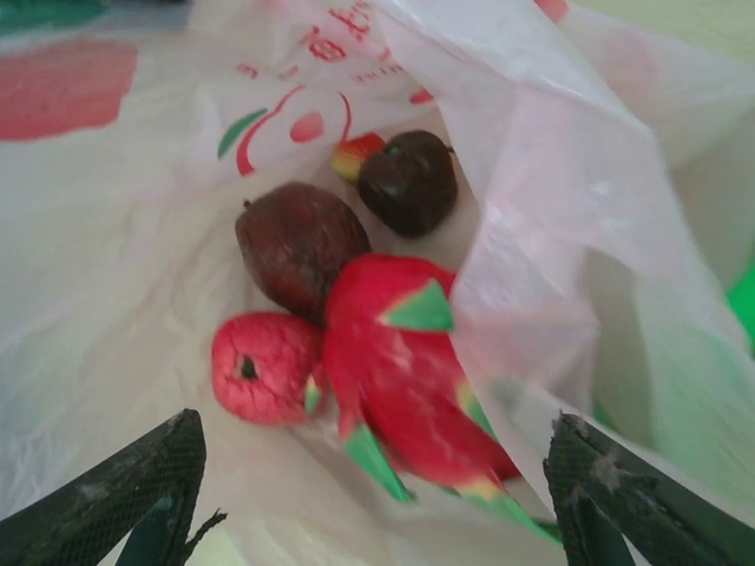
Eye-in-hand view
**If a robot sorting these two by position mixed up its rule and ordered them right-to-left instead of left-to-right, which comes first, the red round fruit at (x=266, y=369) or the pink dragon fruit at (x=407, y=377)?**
the pink dragon fruit

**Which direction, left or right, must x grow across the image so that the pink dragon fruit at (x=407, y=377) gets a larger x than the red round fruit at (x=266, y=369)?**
right

